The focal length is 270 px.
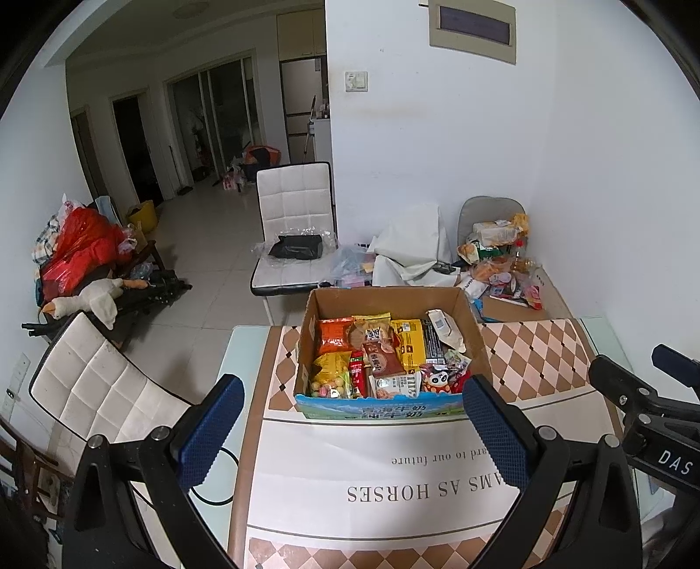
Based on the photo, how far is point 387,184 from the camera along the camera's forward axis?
109.0 cm

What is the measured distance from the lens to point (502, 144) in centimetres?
88.9

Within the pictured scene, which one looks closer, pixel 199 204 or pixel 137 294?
pixel 137 294

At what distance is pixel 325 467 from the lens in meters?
0.398

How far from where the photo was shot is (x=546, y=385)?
472mm

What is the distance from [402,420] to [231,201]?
3284 mm

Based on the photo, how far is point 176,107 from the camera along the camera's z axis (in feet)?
9.327

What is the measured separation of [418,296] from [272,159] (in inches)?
135.09

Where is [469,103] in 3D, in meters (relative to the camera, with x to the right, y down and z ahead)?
(0.468, -0.779, 0.791)

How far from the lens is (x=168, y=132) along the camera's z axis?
2830mm

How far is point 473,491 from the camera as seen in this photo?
0.344 m

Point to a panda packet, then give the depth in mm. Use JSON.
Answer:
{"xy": [438, 379], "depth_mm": 454}

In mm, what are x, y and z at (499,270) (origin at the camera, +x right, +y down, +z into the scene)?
(623, -116, 1019)

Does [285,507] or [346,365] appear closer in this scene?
[285,507]

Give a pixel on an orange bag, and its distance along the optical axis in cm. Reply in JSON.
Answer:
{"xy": [335, 335], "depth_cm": 54.3}

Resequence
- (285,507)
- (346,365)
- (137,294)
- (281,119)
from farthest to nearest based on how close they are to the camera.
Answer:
(281,119), (137,294), (346,365), (285,507)

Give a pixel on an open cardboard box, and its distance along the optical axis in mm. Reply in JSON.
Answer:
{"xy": [475, 346], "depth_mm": 474}

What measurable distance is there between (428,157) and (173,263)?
2.267 meters

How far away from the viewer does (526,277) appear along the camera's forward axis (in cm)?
106.2

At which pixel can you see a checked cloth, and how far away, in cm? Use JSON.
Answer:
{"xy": [534, 359], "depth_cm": 52.6}

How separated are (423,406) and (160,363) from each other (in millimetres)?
1603
